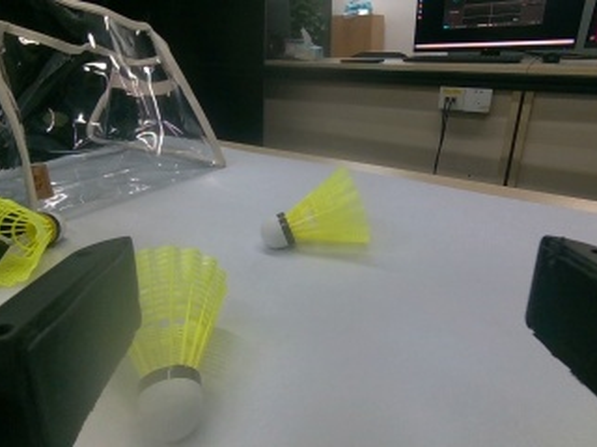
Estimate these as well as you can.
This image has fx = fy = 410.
What's farther from the viewpoint: point (55, 32) or point (10, 270)? Point (55, 32)
What's farther from the viewpoint: point (290, 408) or point (366, 129)? Point (366, 129)
What's farther from the viewpoint: point (114, 84) or point (308, 108)? Point (308, 108)
What distance is point (68, 56) from the camera at? 0.394 meters
